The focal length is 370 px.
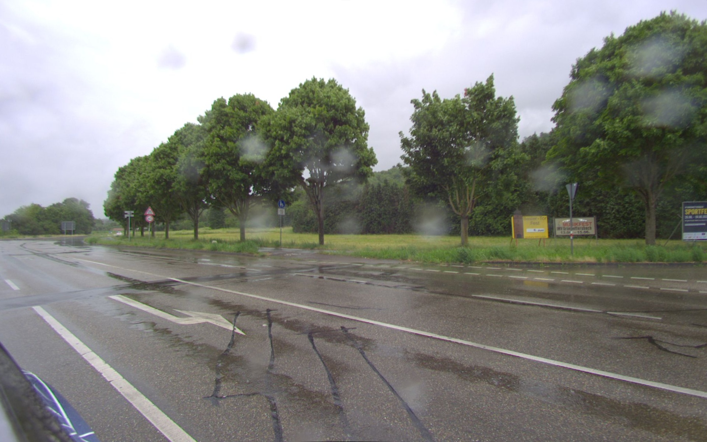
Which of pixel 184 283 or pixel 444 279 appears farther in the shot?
pixel 444 279

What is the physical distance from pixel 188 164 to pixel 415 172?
58.5ft

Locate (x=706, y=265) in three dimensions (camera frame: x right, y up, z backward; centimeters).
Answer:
(1286, -158, -1316)

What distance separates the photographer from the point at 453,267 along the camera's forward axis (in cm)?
1521

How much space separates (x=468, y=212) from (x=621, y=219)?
25942 mm

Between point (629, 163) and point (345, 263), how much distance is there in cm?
1624

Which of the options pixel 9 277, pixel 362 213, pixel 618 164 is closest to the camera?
pixel 9 277

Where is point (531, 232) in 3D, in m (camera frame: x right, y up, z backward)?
(11.01, -0.78, -22.00)

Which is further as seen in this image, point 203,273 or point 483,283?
point 483,283

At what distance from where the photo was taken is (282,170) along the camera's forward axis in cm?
2220

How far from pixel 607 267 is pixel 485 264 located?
13.9 ft

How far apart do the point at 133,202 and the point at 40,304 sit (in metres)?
47.4

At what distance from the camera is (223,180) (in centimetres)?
2748

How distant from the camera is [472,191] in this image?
2197 centimetres

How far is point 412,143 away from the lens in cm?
2031

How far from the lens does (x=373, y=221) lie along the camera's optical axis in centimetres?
5947

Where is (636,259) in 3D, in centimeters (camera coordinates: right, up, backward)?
(1063, -141, -1353)

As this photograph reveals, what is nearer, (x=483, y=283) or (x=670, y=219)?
(x=483, y=283)

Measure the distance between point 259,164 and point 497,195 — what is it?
46.4 ft

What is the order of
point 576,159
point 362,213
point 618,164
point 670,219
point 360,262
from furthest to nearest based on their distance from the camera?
point 362,213 > point 670,219 > point 576,159 > point 618,164 > point 360,262

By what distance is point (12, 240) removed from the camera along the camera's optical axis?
2776 inches

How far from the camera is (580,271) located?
45.5 feet

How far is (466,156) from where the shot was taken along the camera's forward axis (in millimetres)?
20579
